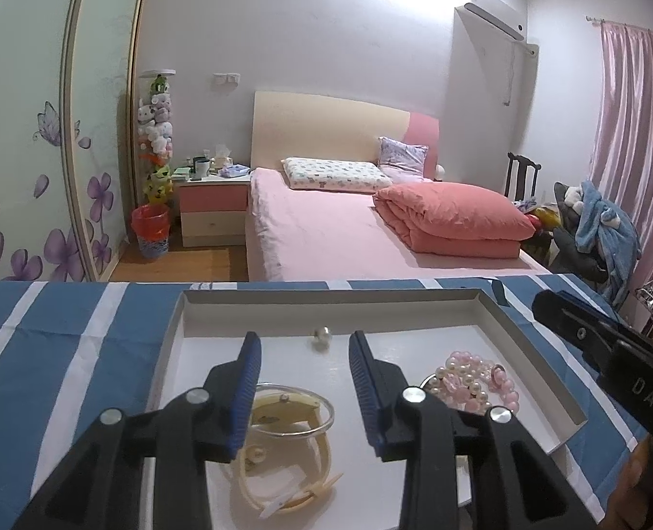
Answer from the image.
Distance from camera: which is greater, point (170, 194) or the pink bed @ (355, 233)?
Answer: point (170, 194)
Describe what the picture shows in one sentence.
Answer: Black gripper jaws reach over a shallow white tray of jewellery on a blue-and-white striped cloth, with a bedroom containing a pink bed and a nightstand behind it.
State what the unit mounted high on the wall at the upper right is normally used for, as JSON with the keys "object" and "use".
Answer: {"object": "air conditioner", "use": "cooling or heating the room"}
Find the distance between the loose pearl earring @ (321, 336) and the camera. Give it in millimeters. Digits only.
Answer: 266
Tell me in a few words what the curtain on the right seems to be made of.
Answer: Pink fabric
I want to know how far the cream hair clip @ (308, 496) is from the camera. Give it in millimeters. Digits only.
Answer: 122
distance from the shallow white tray @ (230, 301) to point (392, 95) (millimeters)? Digits only.
Answer: 2288
